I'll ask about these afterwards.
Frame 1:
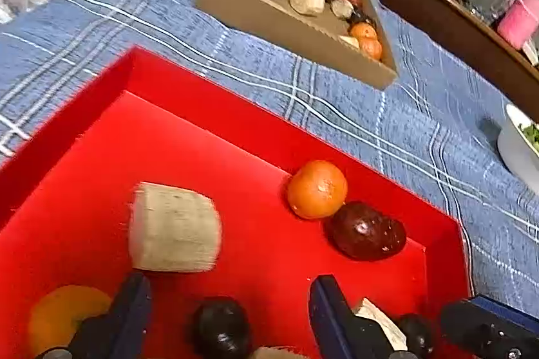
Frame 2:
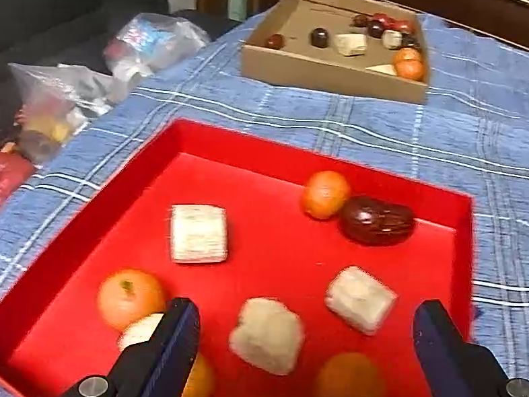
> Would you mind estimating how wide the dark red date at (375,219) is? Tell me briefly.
3.0 cm or so.
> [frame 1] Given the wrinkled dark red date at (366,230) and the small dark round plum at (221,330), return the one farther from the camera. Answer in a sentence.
I'd go with the wrinkled dark red date.
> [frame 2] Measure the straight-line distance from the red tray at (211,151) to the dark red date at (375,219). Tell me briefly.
Somewhere around 14.0 cm.
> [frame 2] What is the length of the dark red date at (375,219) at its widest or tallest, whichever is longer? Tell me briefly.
5.0 cm end to end.
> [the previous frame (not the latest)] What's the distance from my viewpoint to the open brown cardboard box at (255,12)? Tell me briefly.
Looks like 32.0 cm.
